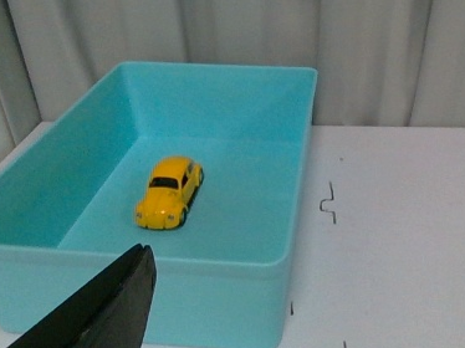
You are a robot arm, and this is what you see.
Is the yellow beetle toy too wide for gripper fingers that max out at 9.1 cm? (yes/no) no
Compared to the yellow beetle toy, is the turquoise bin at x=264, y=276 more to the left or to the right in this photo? right
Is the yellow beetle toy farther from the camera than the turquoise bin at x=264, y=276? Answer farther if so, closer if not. farther
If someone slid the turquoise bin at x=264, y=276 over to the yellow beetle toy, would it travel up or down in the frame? up
